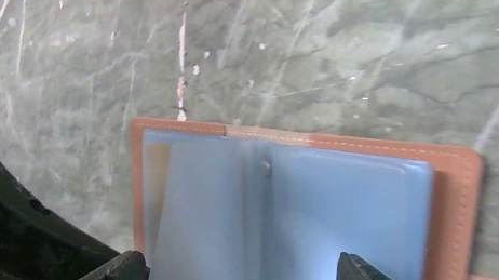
the card holder located at (453, 194) sideways correction = Right: 6.8 cm.
the card holder located at (453, 194) offset from the gripper tips along pointing direction = 1.8 cm.
